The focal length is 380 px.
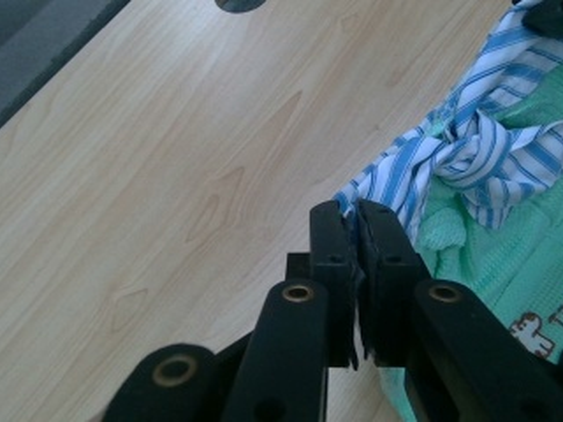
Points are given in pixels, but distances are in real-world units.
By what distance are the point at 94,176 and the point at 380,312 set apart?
258mm

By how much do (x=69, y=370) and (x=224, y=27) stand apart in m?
0.266

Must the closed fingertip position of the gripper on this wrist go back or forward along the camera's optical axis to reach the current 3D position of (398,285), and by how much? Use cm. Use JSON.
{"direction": "back", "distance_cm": 3.9}

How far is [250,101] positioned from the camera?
281 mm

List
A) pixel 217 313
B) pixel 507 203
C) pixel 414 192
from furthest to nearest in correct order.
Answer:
1. pixel 217 313
2. pixel 507 203
3. pixel 414 192

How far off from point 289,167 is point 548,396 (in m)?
0.219

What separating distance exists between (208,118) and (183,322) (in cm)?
14.3

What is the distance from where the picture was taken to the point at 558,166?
0.375 feet

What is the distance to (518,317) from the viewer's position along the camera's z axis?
0.192 meters

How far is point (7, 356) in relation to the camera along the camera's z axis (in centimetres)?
24.4

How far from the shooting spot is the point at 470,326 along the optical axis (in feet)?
0.192

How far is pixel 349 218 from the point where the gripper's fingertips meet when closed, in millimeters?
11

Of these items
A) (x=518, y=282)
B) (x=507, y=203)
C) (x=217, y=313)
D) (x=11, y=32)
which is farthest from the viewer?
(x=11, y=32)

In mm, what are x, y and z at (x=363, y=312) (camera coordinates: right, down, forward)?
(19, 24, 88)

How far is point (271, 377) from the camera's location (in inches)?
2.08

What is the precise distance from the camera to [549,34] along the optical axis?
0.095m

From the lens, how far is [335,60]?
0.281 meters

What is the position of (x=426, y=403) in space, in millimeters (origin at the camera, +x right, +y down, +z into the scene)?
(25, 33, 64)

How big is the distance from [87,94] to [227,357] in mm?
304

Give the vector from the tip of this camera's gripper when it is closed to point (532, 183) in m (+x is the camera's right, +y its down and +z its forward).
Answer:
(0.063, -0.016, 0.005)

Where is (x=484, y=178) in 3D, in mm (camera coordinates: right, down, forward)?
(61, -10, 110)

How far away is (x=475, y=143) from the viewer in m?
0.099

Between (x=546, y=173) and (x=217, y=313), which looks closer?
(x=546, y=173)

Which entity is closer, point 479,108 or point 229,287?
point 479,108

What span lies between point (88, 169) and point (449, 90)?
261 millimetres

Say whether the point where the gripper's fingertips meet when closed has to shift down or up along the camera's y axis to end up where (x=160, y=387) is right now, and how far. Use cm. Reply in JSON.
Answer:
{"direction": "down", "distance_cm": 1.7}
